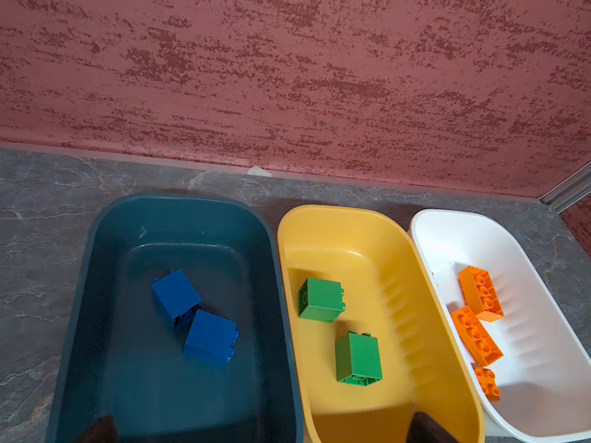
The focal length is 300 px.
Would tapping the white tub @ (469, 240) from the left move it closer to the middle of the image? no
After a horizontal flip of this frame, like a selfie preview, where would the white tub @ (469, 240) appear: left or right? left
